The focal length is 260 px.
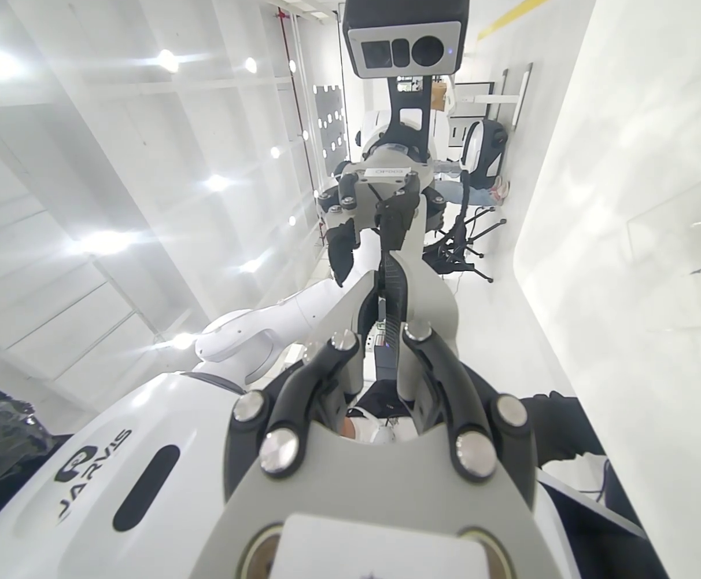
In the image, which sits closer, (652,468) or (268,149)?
(652,468)

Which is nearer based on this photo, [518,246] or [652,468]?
[652,468]

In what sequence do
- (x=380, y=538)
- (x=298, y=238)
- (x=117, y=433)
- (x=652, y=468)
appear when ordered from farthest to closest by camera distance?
(x=298, y=238)
(x=117, y=433)
(x=652, y=468)
(x=380, y=538)

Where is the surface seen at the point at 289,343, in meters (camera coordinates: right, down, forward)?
(-0.121, 0.107, 0.564)

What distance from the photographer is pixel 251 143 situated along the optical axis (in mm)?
4844

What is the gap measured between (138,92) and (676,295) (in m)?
5.164

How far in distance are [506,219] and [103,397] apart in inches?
195.49

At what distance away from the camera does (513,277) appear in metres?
2.097

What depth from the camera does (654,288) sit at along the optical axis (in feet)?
0.652

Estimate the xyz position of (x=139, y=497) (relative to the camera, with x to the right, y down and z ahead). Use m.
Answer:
(-0.211, 0.210, 0.310)

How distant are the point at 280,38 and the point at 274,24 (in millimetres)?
234

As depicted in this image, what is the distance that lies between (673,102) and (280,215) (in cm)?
581.6

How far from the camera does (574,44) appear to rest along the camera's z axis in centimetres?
127.9

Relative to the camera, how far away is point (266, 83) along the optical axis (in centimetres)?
490.1

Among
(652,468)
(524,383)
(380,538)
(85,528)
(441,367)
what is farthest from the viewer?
(524,383)

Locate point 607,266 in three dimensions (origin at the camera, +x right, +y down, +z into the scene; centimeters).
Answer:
(28.4, -2.5, 25.1)

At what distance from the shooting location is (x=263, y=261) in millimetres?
5392

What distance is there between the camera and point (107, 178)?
341.6 cm

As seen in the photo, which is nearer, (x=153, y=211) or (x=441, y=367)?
(x=441, y=367)

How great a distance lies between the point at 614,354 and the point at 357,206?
302 mm

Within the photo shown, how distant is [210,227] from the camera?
4.423 m

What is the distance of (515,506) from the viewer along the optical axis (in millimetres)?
52

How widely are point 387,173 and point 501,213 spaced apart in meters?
2.745
